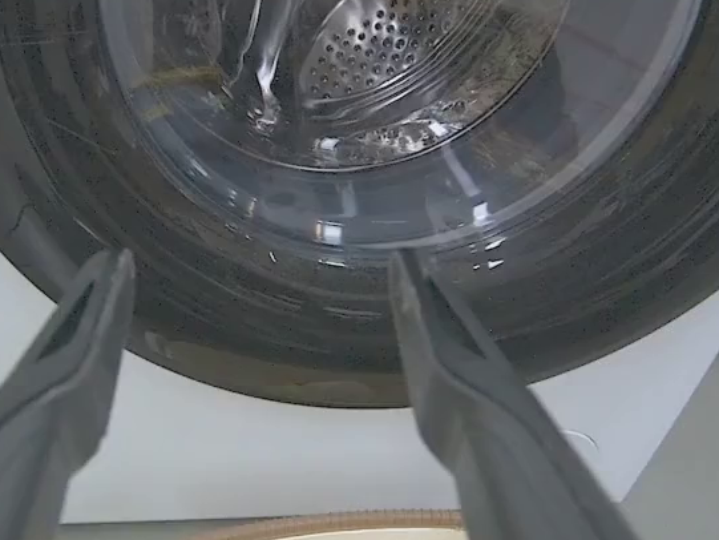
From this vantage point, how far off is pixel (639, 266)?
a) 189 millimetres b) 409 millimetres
b
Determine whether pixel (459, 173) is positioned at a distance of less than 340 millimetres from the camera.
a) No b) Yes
a
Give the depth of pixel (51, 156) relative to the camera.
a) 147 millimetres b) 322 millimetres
b
